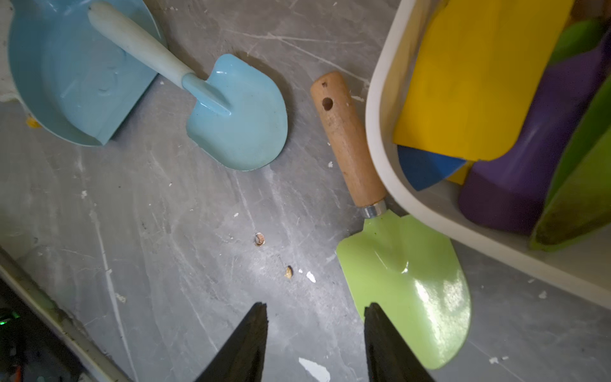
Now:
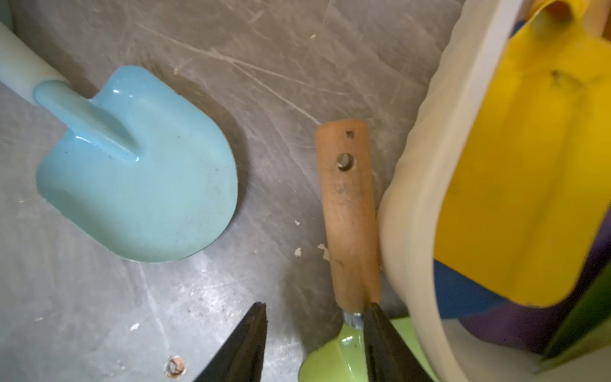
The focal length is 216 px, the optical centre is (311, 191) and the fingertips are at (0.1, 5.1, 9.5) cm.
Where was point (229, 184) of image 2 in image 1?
[282, 122]
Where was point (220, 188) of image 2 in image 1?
[277, 125]
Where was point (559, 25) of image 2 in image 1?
out of view
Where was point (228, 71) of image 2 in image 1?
[279, 46]
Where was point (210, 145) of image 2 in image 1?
[271, 97]
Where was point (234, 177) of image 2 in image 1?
[285, 117]
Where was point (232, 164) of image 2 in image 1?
[284, 108]
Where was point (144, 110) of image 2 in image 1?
[233, 82]
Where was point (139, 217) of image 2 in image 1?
[234, 147]
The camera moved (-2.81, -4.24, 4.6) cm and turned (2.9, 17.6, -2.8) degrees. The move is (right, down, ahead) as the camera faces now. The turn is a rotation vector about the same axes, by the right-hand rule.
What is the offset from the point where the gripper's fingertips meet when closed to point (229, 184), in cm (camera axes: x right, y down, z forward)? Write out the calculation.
Same point in image 1: (282, 122)
Lens distortion: small, but non-square pixels can throw off triangulation
Estimated depth: about 10.9 cm
Right of the camera = (x - centre x) * depth / focal length = (229 - 311) * 10.9 / 216 = -4.1 cm
Down from the camera = (y - centre y) * depth / focal length = (184 - 191) * 10.9 / 216 = -0.4 cm
Offset = (right, down, depth) - fingertips = (-4.1, -0.4, 10.9) - (0.1, 5.1, 9.5) = (-4.2, -5.5, 1.4) cm
Between the fingers? no
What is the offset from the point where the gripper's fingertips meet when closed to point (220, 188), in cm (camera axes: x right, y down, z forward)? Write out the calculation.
Same point in image 1: (277, 125)
Lens distortion: small, but non-square pixels can throw off triangulation
Estimated depth: about 11.0 cm
Right of the camera = (x - centre x) * depth / focal length = (220 - 311) * 11.0 / 216 = -4.6 cm
Down from the camera = (y - centre y) * depth / focal length = (188 - 191) * 11.0 / 216 = -0.2 cm
Offset = (right, down, depth) - fingertips = (-4.6, -0.2, 11.0) - (0.1, 5.1, 9.5) = (-4.7, -5.3, 1.5) cm
Between the fingers? no
